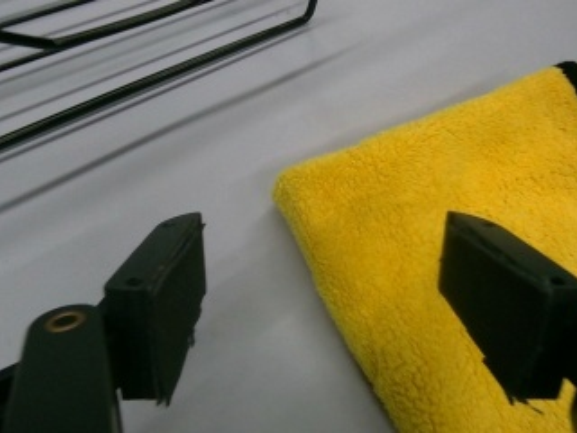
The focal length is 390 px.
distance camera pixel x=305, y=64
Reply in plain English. The camera sees pixel x=305, y=64 at a depth of 19.2 centimeters.
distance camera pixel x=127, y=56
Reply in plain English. The camera sees pixel x=127, y=56 at a depth of 17.7 centimeters.
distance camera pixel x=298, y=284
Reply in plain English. The camera sees pixel x=298, y=284 at a depth of 14.2 centimeters.
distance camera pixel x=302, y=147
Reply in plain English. The camera sees pixel x=302, y=147 at a depth of 16.9 centimeters.
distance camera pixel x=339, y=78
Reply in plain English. The camera sees pixel x=339, y=78 at a depth of 19.1 centimeters.
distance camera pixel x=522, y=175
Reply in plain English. The camera sees pixel x=522, y=175 at a depth of 15.9 centimeters.
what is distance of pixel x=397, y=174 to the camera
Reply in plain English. The distance from the camera to pixel x=397, y=174 is 15.1 centimeters.
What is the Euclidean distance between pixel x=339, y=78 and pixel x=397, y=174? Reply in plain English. Pixel x=339, y=78 and pixel x=397, y=174 sit about 6.7 centimeters from each other.
